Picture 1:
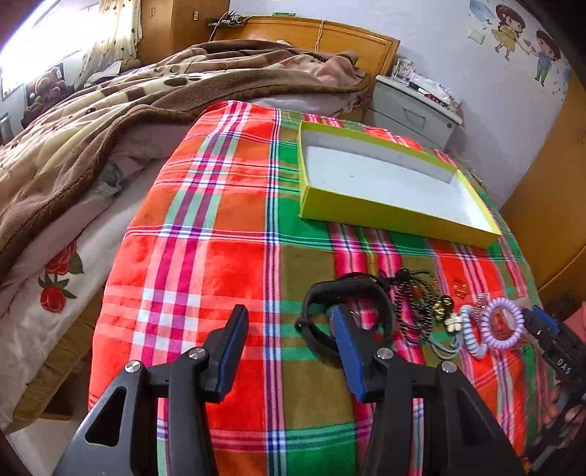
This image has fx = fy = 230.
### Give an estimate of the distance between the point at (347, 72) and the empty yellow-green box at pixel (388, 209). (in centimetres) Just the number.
85.2

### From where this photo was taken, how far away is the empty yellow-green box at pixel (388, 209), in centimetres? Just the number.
17.6

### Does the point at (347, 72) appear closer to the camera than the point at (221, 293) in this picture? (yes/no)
no

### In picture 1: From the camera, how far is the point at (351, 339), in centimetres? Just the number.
8.7

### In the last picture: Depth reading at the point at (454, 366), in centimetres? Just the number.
6.2

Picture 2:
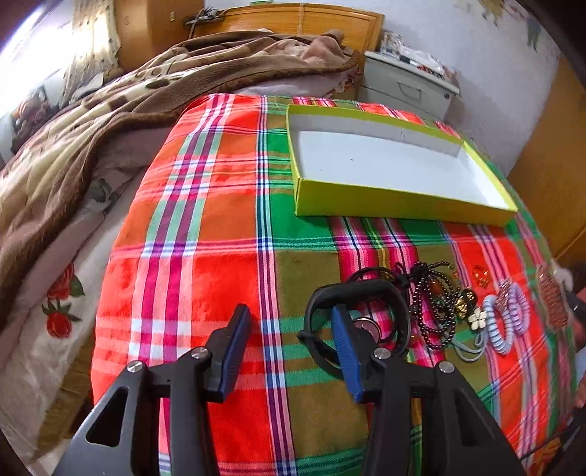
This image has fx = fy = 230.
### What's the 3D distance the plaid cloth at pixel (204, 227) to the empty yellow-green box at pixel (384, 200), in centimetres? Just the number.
13.2

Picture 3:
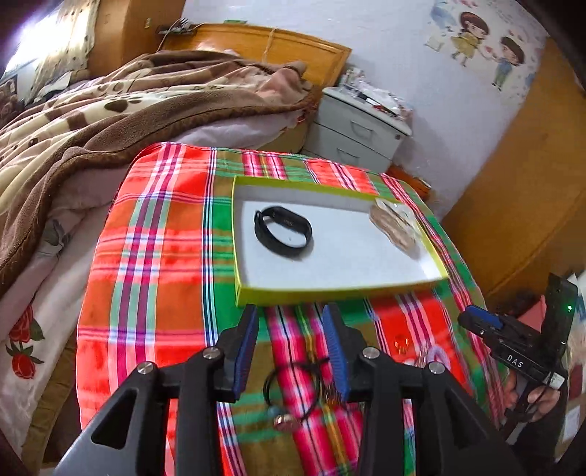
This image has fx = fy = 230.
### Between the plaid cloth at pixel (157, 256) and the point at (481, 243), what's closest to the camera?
plaid cloth at pixel (157, 256)

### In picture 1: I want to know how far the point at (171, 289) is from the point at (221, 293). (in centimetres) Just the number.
3.5

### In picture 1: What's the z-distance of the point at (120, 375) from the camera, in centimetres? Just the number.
5.5

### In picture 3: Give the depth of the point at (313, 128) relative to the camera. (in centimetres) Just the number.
86.2

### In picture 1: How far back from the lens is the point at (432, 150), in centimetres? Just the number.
38.8

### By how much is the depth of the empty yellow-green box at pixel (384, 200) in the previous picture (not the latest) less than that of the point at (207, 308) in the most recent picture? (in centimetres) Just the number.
2.3

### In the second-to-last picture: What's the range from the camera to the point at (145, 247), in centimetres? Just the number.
13.9

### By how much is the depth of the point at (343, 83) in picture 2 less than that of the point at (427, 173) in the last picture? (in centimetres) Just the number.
46.4

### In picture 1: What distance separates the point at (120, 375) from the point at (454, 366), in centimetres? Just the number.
12.5

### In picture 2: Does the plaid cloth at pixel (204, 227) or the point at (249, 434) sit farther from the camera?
plaid cloth at pixel (204, 227)

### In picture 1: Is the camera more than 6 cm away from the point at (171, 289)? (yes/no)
yes

